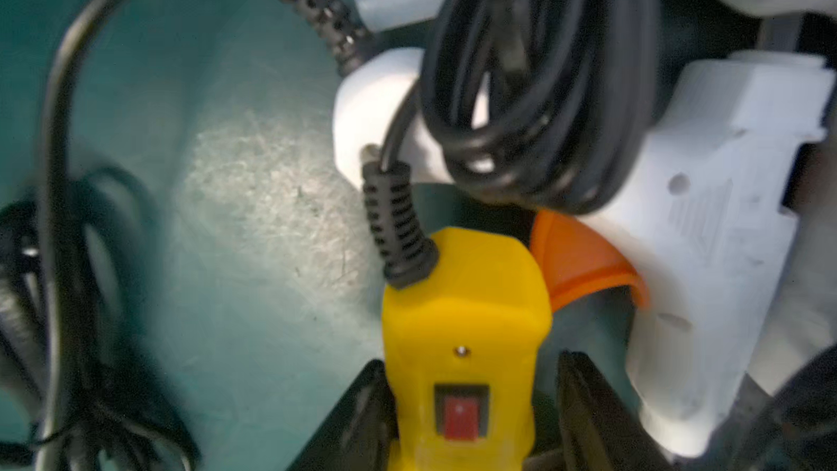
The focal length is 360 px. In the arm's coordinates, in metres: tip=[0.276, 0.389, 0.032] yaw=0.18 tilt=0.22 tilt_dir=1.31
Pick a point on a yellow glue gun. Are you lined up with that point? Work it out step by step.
Yellow glue gun: at (458, 376)
Spot straight below the gripper: (486, 392)
Offset right in the picture ≈ -0.009 m
Offset up in the picture ≈ 0.022 m
Picture right, in the arm's axes = (cos(yaw), sin(yaw)) = (cos(0.18), sin(0.18)) = (0.984, 0.179)
Picture up, in the arm's axes = (-sin(yaw), cos(yaw)) = (-0.179, 0.984)
Move = offset right · picture right + offset up · picture up = -0.009 · (0.984, 0.179) + 0.022 · (-0.179, 0.984) = (-0.013, 0.020) m
New position = tip + move = (0.276, 0.389) + (-0.013, 0.020) = (0.263, 0.409) m
Length of the move = √((-0.013)² + 0.020²) = 0.024 m
Lined up (within 0.02 m)? 0.024 ≥ 0.02, so no
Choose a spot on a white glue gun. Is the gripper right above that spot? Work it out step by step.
White glue gun: at (702, 221)
Spot straight below the gripper: (486, 392)
Offset right in the picture ≈ 0.045 m
Offset up in the picture ≈ 0.047 m
Picture right, in the arm's axes = (cos(yaw), sin(yaw)) = (cos(0.18), sin(0.18)) = (0.984, 0.179)
Picture up, in the arm's axes = (-sin(yaw), cos(yaw)) = (-0.179, 0.984)
Move = offset right · picture right + offset up · picture up = 0.045 · (0.984, 0.179) + 0.047 · (-0.179, 0.984) = (0.036, 0.054) m
New position = tip + move = (0.276, 0.389) + (0.036, 0.054) = (0.312, 0.443) m
Length of the move = √(0.036² + 0.054²) = 0.065 m
Lined up (within 0.02 m)? 0.065 ≥ 0.02, so no
